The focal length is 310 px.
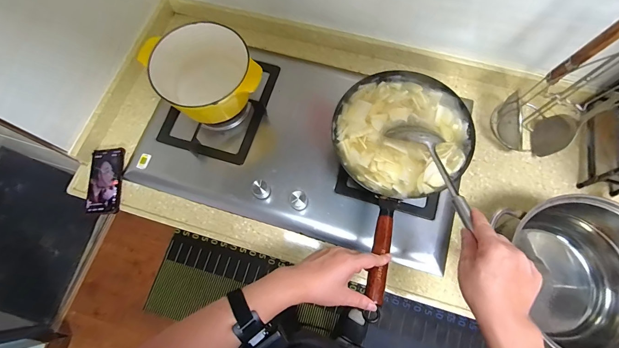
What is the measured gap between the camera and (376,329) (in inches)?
53.16

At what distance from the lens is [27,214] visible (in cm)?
156.2

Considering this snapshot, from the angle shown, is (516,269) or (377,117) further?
(377,117)

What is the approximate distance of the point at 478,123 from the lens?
0.769 m

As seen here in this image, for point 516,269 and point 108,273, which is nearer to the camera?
point 516,269

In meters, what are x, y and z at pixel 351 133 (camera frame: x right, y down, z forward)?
(0.086, -0.084, 0.639)

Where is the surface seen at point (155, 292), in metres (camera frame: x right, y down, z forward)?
(-0.713, 0.553, 1.423)

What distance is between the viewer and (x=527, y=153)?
750 millimetres

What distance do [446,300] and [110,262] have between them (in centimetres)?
152.7

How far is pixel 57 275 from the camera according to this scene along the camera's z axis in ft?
4.729

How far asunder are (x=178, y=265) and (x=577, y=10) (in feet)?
5.335

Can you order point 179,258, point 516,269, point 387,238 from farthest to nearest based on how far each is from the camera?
point 179,258, point 387,238, point 516,269

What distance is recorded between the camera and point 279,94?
0.805 metres

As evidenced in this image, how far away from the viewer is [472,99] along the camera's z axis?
2.612ft

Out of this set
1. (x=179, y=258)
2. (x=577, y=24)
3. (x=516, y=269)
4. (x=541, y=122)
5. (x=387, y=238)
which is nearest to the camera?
(x=516, y=269)

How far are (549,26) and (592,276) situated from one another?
1.694 ft

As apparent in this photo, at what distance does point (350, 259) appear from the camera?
462 mm

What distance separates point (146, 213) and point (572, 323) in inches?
36.11

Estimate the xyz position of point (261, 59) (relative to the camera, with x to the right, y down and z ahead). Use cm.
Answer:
(-12.8, -30.4, 82.2)

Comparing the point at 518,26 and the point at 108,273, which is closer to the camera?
the point at 518,26

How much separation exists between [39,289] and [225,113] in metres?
1.440

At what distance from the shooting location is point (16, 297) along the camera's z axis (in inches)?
54.13

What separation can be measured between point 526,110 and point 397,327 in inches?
40.80
